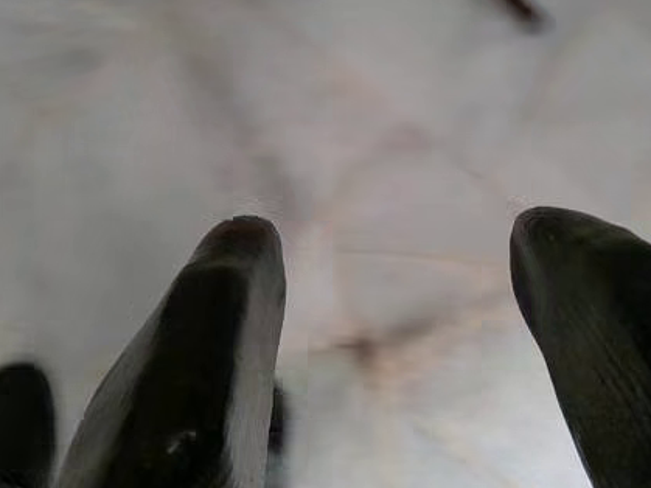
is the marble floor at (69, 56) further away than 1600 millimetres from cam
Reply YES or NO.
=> NO
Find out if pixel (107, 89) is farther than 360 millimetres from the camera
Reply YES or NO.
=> YES
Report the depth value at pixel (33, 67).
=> 780 millimetres
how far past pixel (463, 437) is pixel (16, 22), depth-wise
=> 152 millimetres
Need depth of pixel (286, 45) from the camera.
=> 759 millimetres
